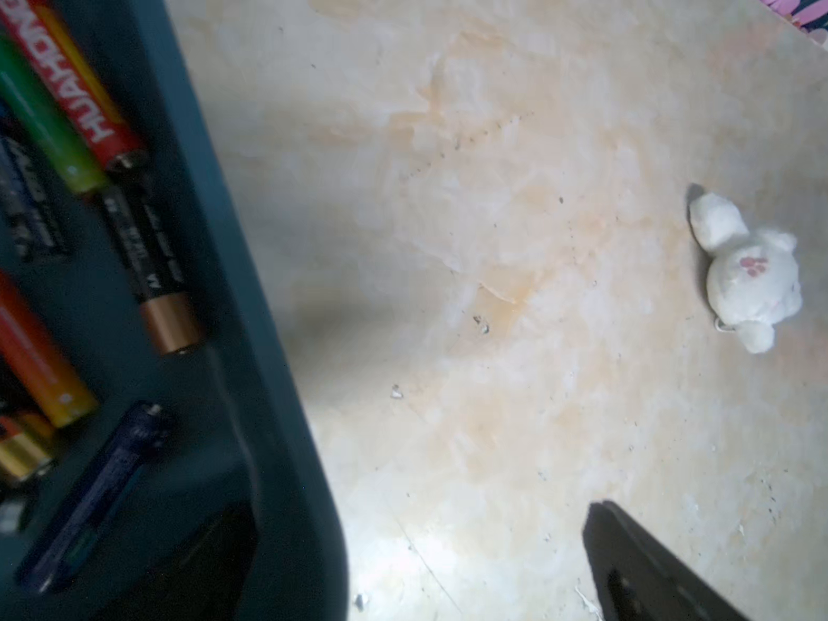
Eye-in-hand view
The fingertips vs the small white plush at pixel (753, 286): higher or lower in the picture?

Lower.

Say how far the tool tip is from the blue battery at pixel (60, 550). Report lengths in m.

0.102 m.

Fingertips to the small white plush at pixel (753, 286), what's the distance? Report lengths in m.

0.268 m.

